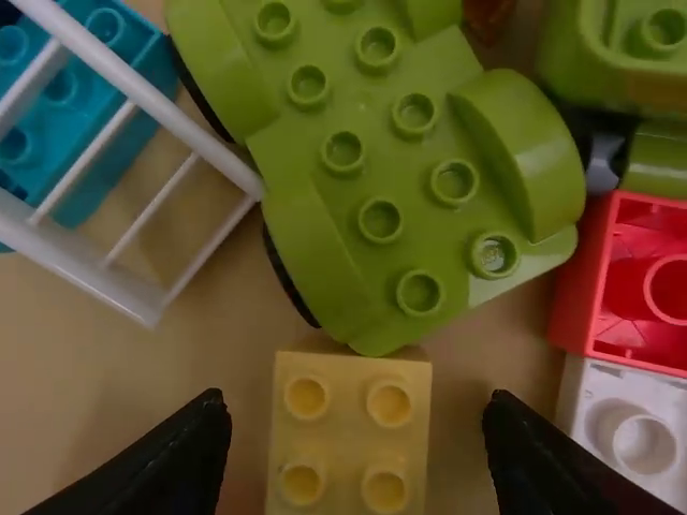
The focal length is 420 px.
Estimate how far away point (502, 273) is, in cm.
8.4
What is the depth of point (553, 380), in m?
0.10
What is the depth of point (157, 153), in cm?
11.5
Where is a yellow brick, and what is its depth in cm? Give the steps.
Pixel: (351, 428)
Edges: (270, 424), (428, 433)
Span in the image = √((428 − 270)² + (433 − 424)²) = 158 px
Actual span ≈ 3.3 cm
Distance = focal length × actual span / span in the image = 420 × 3.3 / 158 = 8.8 cm
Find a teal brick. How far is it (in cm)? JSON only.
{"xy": [139, 54], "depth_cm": 9.8}
